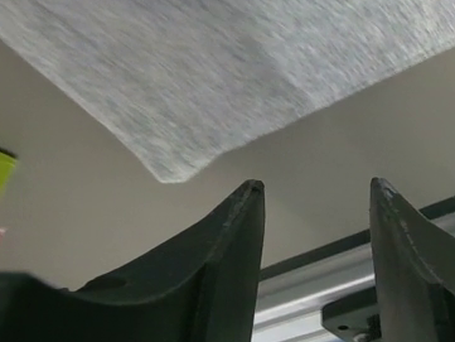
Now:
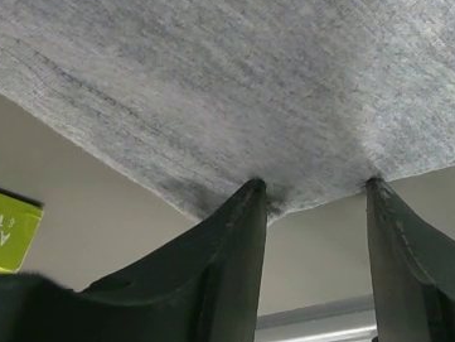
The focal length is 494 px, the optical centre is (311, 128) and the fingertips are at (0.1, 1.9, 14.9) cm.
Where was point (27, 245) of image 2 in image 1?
[3, 185]
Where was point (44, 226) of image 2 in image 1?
[19, 174]
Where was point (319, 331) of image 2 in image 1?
[272, 304]
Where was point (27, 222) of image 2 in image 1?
[3, 168]
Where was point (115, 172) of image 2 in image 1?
[77, 106]
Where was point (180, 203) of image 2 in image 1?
[129, 143]
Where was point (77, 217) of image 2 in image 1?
[47, 170]
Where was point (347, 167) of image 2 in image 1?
[265, 93]
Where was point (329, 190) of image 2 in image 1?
[254, 121]
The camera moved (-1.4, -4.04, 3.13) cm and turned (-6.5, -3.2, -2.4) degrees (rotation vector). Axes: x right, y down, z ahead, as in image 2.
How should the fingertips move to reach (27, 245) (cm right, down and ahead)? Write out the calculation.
Match in image 1: (3, 185)
Lens distortion: small
Corrected for the turn = (3, 185) rotated by (6.5, 3.2, 2.4) degrees = (41, 116)
Disparity in y = 116 − 245 = -129 px
Pixels from centre = 116 − 128 = -12 px
Depth = (focal length × move down − pixels from centre × move ahead) ÷ disparity = (494 × (-4.04) − (-12) × 3.13) ÷ (-129) = (-1995.76 − (-37.56)) ÷ (-129) = -1958.2 ÷ (-129) = 15.2 cm
Right of the camera ≈ -8.9 cm
Down from the camera ≈ 3.6 cm
From the fingertips = (right, down, depth) − fingertips = (-8.9, 3.6, 15.2) − (0.1, 1.9, 14.9) = (-9.0, 1.7, 0.3) cm
Would the fingertips close on that exact spot? no
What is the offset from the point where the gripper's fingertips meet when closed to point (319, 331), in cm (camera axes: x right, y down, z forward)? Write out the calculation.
Match in image 1: (272, 304)
Lens distortion: small
Corrected for the turn = (272, 304) rotated by (6.5, 3.2, 2.4) degrees = (295, 241)
Disparity in y = 241 − 331 = -90 px
Pixels from centre = 241 − 128 = 113 px
Depth = (focal length × move down − pixels from centre × move ahead) ÷ disparity = (494 × (-4.04) − 113 × 3.13) ÷ (-90) = (-1995.76 − 353.69) ÷ (-90) = -2349.45 ÷ (-90) = 26.1 cm
Right of the camera = (x − centre x) × depth ÷ focal length = (319 − 311) × 26.1 ÷ 494 = 0.4 cm
Down from the camera = (y − centre y) × depth ÷ focal length = (331 − 128) × 26.1 ÷ 494 = 10.7 cm
From the fingertips = (right, down, depth) − fingertips = (0.4, 10.7, 26.1) − (0.1, 1.9, 14.9) = (0.3, 8.8, 11.2) cm
Would the fingertips close on that exact spot? no
